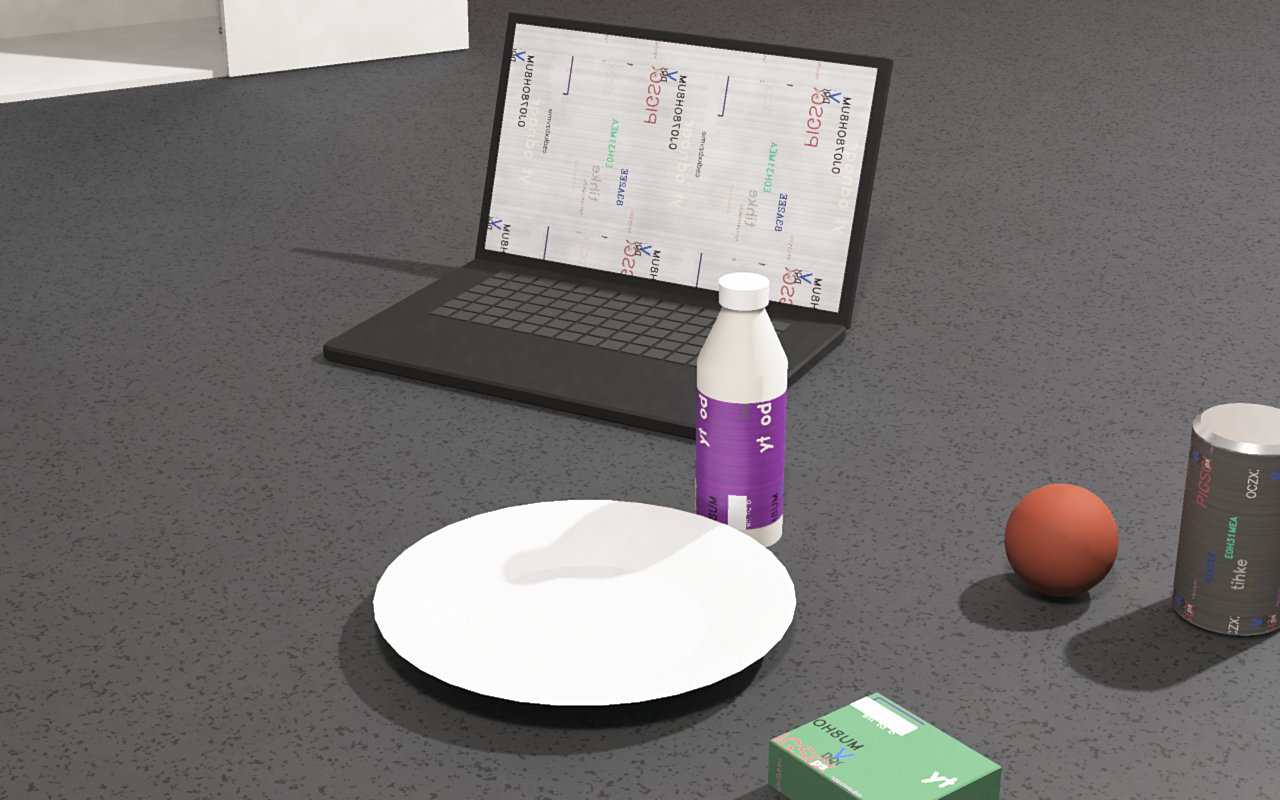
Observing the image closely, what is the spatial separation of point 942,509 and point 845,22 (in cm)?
138.4

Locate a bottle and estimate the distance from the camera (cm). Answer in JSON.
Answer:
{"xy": [742, 414], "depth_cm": 123.7}

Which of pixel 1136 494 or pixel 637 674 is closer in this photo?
pixel 637 674

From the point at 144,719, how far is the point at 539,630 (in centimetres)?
22.6

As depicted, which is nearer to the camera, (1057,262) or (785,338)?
(785,338)

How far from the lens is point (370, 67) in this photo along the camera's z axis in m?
2.383

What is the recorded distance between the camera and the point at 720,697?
1.117 m

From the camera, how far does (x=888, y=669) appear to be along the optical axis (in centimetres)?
114.4

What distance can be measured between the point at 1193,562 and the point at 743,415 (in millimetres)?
276

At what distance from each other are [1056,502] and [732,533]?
0.640ft

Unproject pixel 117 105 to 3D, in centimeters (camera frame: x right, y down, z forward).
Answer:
(-56.9, -32.1, 222.9)

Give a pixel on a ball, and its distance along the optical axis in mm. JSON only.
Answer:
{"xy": [1061, 540], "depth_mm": 1183}

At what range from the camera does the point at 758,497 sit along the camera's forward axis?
1261 mm

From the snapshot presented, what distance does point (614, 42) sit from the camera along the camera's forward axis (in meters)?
1.672

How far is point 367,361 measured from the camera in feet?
5.048

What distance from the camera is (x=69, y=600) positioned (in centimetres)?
121.6

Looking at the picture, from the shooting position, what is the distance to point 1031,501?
1.203m

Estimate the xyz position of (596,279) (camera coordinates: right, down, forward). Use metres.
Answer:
(-0.036, -0.099, 1.689)

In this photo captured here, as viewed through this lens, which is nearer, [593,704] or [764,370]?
[593,704]
